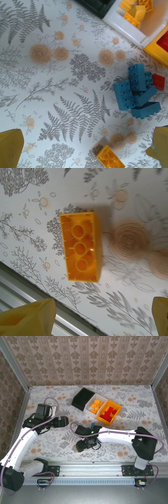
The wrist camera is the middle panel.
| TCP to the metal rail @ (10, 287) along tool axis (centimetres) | 8.3 |
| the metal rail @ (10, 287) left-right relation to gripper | left |
